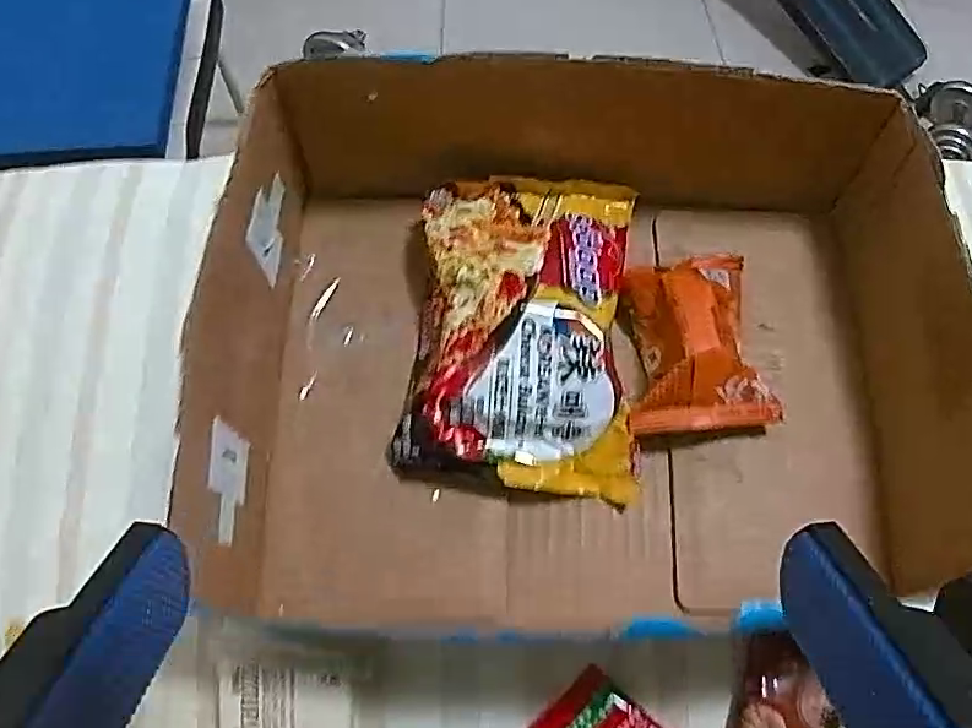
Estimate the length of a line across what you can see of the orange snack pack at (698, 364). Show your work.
Actual size ~ 9.0 cm
Opposite edges: (684, 257), (708, 437)
Apparent size = sqrt((708 - 684)**2 + (437 - 257)**2) = 182 px
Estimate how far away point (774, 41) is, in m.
1.473
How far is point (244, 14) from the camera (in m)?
1.544
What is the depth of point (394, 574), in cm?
33.3
